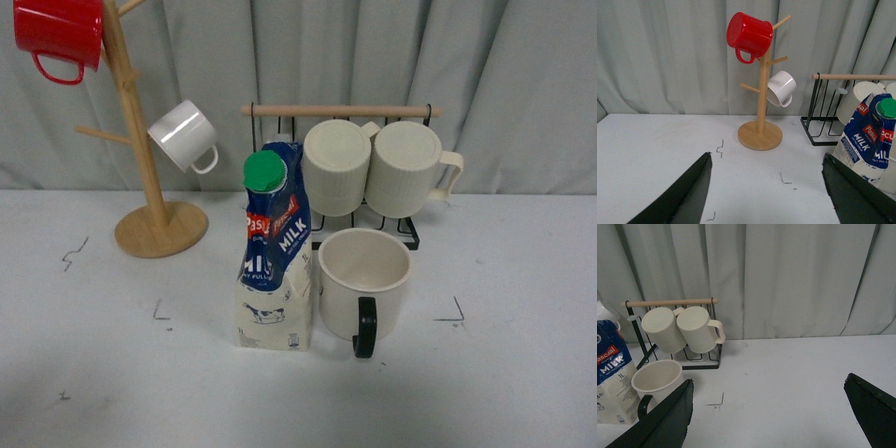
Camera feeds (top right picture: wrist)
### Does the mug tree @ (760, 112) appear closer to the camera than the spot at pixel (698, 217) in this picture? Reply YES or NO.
NO

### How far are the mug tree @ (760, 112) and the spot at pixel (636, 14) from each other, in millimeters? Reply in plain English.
The vector from the mug tree @ (760, 112) to the spot at pixel (636, 14) has a length of 376mm.

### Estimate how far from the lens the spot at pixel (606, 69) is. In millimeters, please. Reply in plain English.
The estimated depth of the spot at pixel (606, 69) from the camera is 519mm.

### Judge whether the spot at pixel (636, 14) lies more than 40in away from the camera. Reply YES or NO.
NO

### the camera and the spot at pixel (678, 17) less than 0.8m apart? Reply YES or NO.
YES

